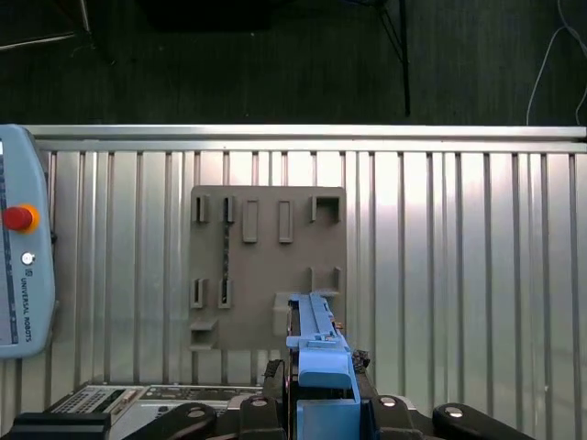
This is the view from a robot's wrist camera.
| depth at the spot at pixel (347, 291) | 0.488 m |
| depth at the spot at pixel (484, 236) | 0.491 m |
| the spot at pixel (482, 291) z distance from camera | 0.489 m |
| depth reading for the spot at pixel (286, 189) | 0.482 m |
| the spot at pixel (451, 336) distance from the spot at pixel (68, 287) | 0.523 m |
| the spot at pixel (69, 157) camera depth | 0.492 m |
